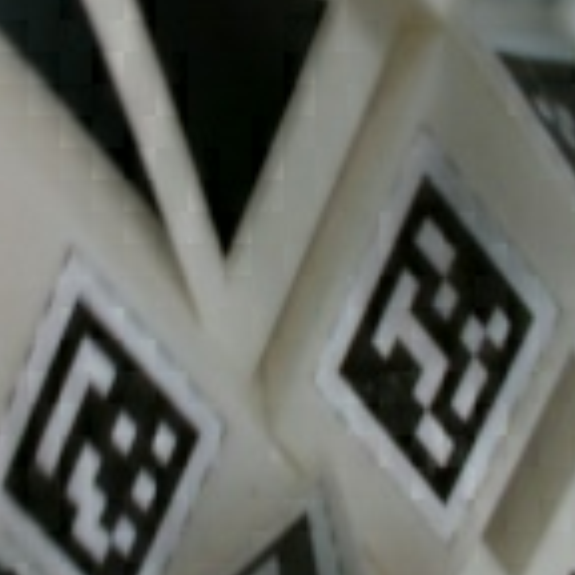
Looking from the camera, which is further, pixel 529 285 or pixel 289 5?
pixel 289 5

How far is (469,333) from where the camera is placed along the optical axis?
0.284 ft

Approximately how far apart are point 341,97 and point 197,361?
29 millimetres

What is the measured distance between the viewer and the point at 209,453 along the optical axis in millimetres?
85

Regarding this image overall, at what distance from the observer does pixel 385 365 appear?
0.282ft

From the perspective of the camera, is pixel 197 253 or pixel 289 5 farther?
pixel 289 5

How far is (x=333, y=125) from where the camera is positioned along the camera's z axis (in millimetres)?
89

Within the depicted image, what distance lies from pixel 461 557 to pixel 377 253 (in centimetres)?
2.8

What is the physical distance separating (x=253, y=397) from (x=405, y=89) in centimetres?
3.1

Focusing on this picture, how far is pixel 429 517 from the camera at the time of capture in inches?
3.53

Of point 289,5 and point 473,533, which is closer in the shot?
point 473,533

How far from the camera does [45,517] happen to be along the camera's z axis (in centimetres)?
8.3

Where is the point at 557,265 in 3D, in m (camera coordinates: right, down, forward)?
(0.036, -0.002, 0.086)

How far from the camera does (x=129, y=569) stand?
86 millimetres

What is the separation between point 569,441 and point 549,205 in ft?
0.342

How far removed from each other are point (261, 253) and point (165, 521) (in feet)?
0.082

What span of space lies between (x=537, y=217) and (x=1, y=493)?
74 millimetres

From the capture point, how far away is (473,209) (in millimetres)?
84

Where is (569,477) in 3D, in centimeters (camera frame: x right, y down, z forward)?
(7.4, 2.8, 17.1)

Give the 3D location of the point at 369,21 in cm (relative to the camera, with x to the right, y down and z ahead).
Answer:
(1.1, -2.0, 8.7)

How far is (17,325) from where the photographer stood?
80 mm
